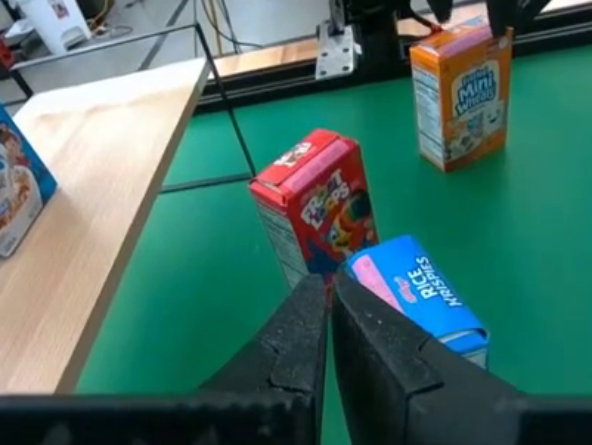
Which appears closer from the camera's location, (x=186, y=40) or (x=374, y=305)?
(x=374, y=305)

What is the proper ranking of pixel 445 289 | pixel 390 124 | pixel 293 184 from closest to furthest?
pixel 445 289 < pixel 293 184 < pixel 390 124

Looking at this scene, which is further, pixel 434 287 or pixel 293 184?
pixel 293 184

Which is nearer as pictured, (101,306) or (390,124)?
(101,306)

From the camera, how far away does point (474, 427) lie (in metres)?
0.043

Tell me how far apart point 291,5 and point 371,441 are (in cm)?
354.6

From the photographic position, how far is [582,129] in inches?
18.38

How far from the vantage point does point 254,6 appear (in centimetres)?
340.9

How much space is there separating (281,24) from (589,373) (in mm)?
3114

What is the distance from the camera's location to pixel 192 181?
1.840 feet

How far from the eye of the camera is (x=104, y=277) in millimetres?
257

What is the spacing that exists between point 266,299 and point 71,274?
181 mm

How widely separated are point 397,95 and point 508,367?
366 millimetres

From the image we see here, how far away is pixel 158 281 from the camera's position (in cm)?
46.0

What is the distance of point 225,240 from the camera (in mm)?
478

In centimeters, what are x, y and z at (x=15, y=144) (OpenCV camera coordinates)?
(-18.3, -5.1, 30.4)

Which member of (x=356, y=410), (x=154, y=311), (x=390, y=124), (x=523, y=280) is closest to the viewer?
(x=356, y=410)

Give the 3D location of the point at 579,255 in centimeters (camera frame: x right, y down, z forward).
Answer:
(21.6, 2.5, 36.9)

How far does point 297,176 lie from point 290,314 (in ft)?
0.774

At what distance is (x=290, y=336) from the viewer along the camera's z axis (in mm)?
74

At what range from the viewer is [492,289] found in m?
0.366

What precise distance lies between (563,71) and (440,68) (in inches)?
9.43

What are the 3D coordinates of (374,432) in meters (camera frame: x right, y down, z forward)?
(0.012, 0.032, 0.073)
